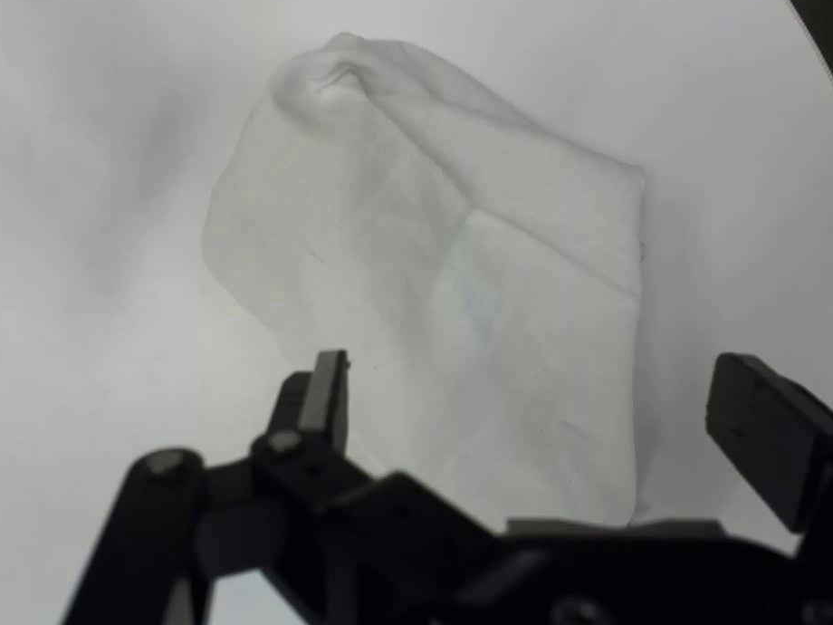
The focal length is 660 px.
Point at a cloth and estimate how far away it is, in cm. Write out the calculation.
Position in the image: (422, 229)
Opposite edges: (224, 172), (632, 378)
Size in the image = √((632 − 224)² + (378 − 172)²) = 457 px
True size ≈ 21.1 cm
Depth = focal length × true size / size in the image = 660 × 21.1 / 457 = 30.5 cm
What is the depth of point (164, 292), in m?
0.386
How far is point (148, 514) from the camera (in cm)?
9.8
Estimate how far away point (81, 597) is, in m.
0.083
